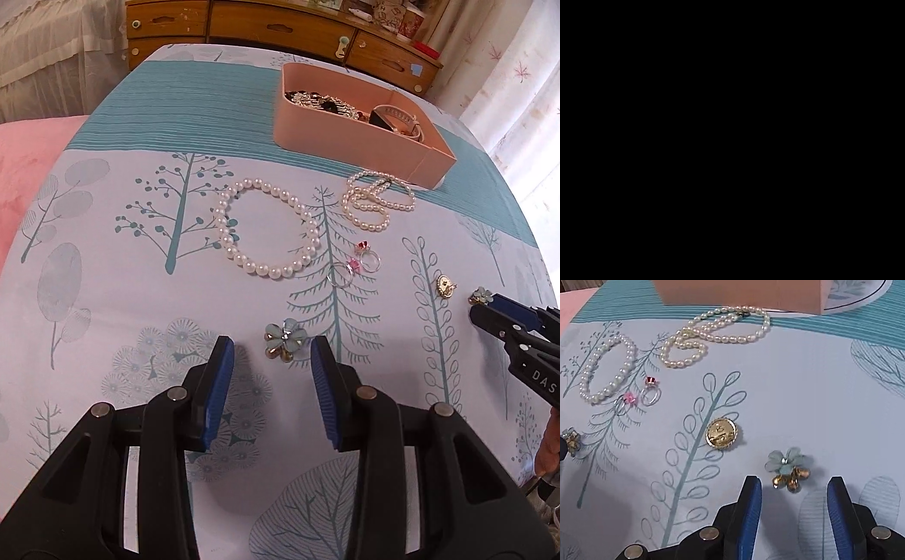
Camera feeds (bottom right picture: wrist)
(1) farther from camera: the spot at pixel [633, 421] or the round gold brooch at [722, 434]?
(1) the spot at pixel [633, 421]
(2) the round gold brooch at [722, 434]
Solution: 1
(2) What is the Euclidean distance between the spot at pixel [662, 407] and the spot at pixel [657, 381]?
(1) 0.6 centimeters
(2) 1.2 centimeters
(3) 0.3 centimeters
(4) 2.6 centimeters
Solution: 4
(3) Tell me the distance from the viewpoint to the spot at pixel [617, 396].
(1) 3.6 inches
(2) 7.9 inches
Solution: 2
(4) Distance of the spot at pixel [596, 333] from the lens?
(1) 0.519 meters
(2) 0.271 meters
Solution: 2
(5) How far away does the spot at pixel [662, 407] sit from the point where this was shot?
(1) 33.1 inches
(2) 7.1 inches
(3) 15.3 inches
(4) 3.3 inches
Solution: 2
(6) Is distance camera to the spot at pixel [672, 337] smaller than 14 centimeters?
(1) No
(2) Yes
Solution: 1
